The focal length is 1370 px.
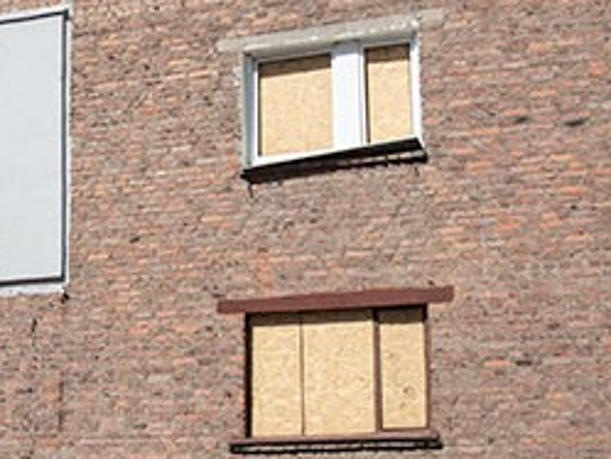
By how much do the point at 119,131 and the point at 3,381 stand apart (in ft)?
9.78

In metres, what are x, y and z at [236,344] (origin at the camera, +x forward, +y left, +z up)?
(13.85, 0.71, -1.17)

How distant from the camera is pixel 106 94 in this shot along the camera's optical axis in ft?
48.7

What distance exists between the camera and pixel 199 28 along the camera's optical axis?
14.6m

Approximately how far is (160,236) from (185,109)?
4.57 ft

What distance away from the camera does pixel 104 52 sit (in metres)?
14.9

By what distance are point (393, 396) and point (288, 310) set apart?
136 centimetres

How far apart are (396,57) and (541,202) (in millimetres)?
2160

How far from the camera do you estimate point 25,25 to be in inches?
601

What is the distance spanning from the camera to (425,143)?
45.2 feet

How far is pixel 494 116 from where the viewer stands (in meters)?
13.7

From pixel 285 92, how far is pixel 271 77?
239 mm

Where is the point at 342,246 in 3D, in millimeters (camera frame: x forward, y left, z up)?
(13812, -352, -176)

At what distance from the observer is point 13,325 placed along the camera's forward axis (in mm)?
14572

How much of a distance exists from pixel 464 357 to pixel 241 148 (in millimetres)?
3165

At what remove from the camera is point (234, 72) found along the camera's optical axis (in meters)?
14.4

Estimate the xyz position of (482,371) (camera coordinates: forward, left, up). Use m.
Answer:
(13.18, -1.65, -1.36)

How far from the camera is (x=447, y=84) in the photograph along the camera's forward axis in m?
13.8
